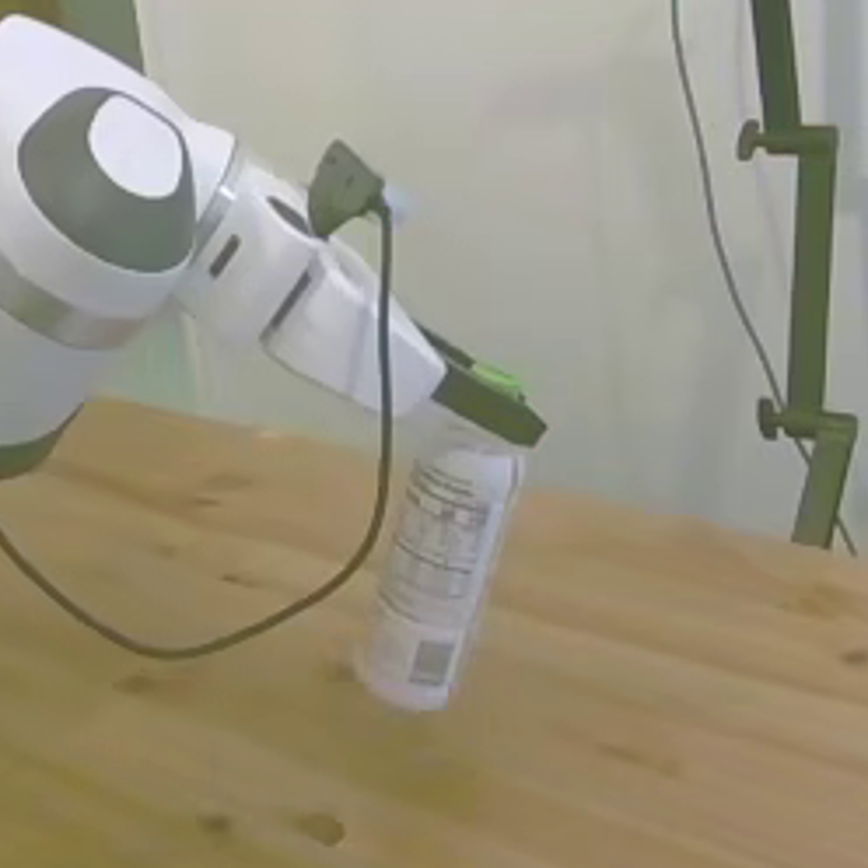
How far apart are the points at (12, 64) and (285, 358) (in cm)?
18.3
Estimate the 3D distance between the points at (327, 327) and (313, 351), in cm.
1.3
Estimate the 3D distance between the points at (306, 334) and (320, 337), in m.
0.007
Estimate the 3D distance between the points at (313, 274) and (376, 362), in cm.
4.9
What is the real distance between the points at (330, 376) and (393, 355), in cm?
3.0
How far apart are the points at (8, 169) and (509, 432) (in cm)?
31.5
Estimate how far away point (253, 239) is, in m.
0.635
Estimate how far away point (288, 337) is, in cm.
62.7
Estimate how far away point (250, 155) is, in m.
0.683
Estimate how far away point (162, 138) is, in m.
0.608
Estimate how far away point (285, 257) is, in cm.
62.1
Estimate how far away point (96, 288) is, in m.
0.568
